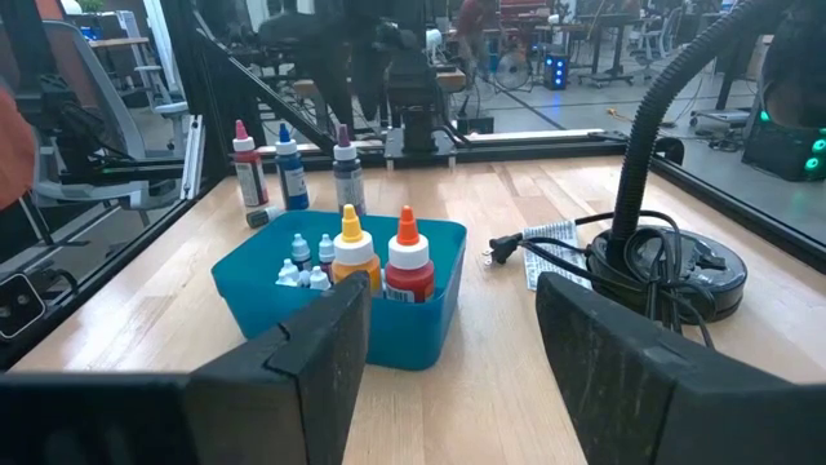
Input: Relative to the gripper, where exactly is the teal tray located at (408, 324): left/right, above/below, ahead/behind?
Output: 1.6 cm to the left, 9.8 cm down, 14.3 cm forward.
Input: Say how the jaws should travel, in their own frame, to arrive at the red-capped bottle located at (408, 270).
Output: 1.6 cm to the left, 6.2 cm down, 15.0 cm forward.
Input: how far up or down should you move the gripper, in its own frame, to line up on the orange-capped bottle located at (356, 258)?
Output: 5.9 cm down.
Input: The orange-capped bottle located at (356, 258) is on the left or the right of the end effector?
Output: Left.
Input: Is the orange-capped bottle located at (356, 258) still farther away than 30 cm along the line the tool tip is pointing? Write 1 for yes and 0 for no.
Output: 0
